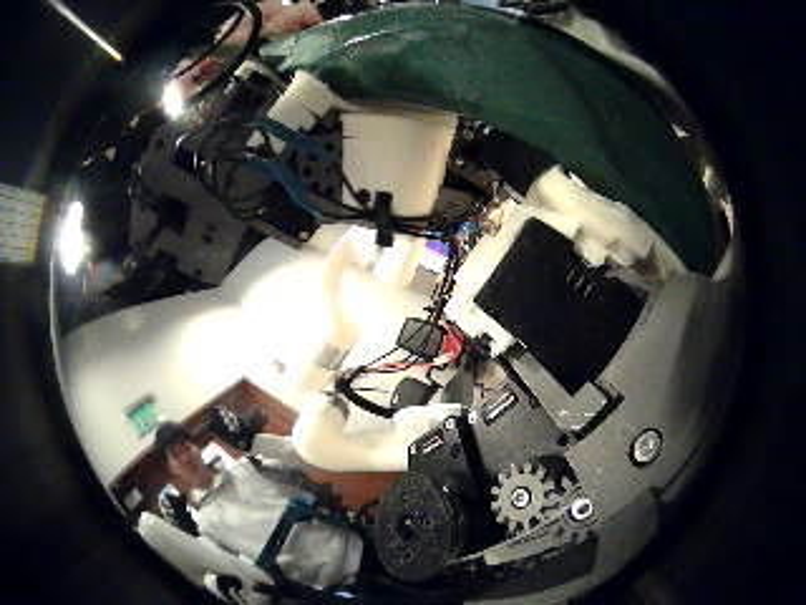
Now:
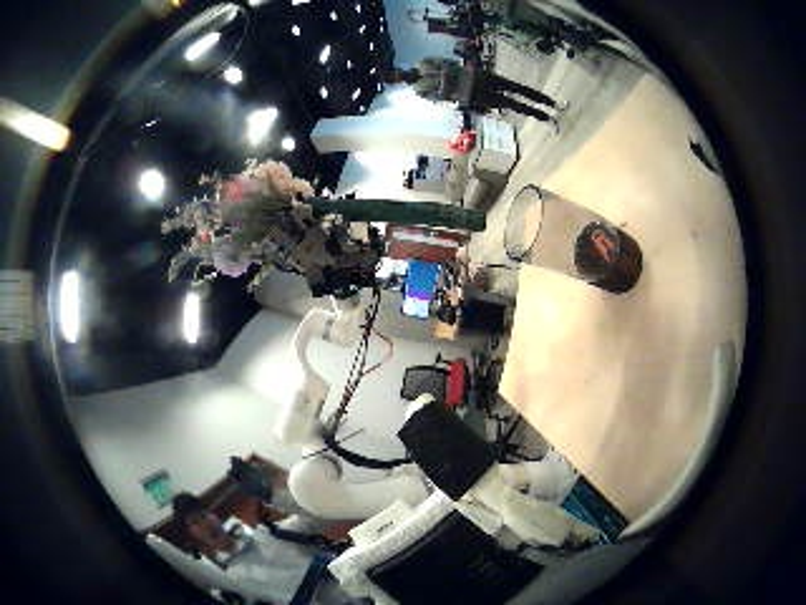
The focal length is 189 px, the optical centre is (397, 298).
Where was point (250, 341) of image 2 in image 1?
[257, 264]
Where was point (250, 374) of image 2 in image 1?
[253, 296]
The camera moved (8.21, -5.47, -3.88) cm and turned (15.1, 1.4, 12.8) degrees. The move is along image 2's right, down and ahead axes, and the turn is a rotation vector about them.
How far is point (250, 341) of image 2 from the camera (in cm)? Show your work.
Match in image 1: (257, 264)
Lens distortion: too large to triangulate
Depth by eye ≈ 224.0 cm
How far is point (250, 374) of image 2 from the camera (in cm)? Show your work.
Match in image 1: (253, 296)
Lens distortion: too large to triangulate
Depth by eye ≈ 184.9 cm
